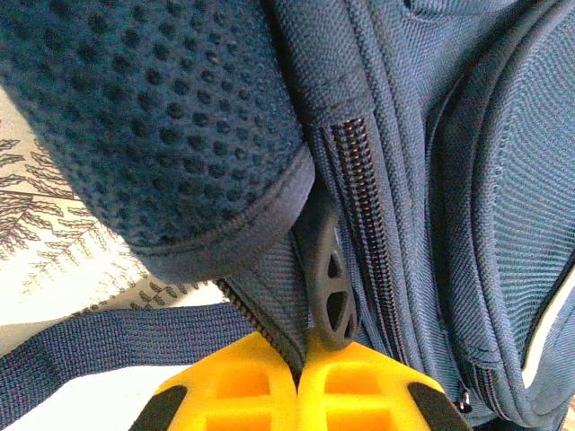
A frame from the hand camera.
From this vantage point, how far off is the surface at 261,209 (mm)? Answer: about 62 millimeters
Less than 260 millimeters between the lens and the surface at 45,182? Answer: yep
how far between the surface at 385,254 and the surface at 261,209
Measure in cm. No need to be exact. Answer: about 4 centimeters
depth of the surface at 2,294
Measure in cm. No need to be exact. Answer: about 11 centimeters
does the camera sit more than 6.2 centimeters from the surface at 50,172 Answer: yep
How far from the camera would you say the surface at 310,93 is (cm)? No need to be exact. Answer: about 7 centimeters
